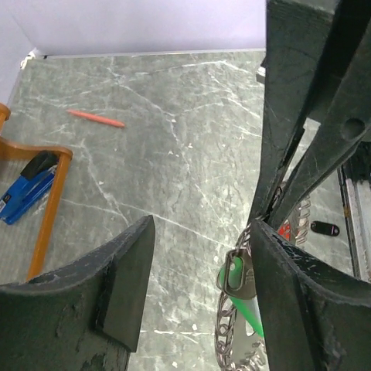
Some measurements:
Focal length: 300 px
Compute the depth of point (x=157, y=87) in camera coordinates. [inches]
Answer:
27.1 inches.
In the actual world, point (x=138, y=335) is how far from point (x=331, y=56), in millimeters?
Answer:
133 millimeters.
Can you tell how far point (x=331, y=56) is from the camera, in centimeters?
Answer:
11.3 centimeters.
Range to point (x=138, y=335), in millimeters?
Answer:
121 millimeters.
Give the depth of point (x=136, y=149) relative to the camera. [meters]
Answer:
0.624 meters.
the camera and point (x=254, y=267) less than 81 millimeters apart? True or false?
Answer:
False.
